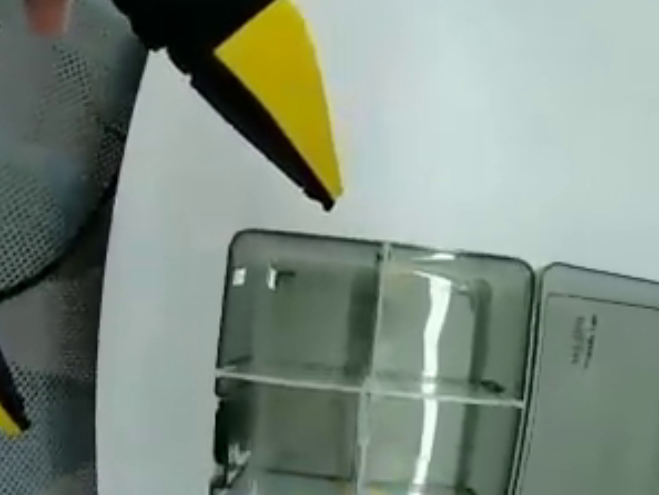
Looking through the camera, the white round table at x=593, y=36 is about 23.2 cm away.
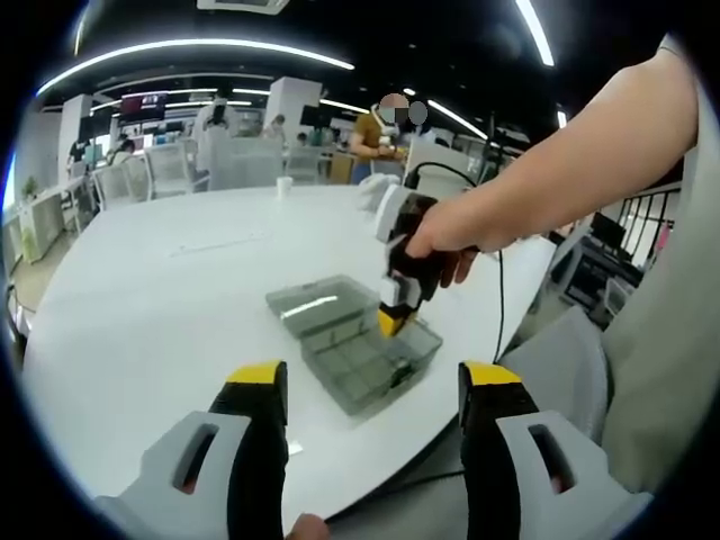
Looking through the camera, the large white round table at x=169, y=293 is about 32.3 cm away.
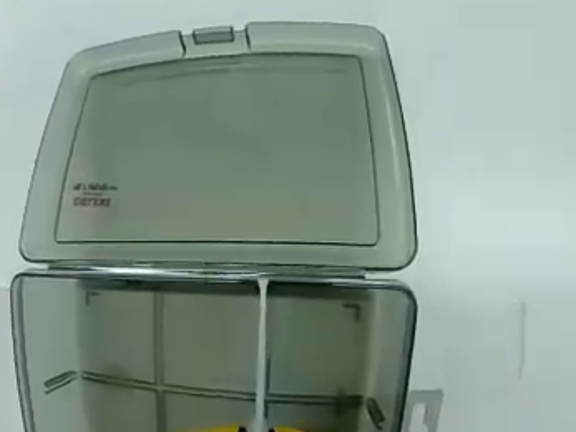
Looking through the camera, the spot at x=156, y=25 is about 18.3 cm away.
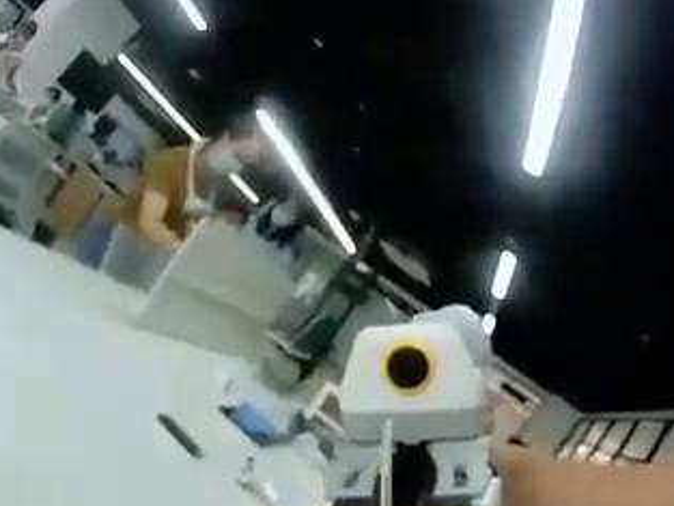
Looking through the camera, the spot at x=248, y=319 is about 170.6 cm away.
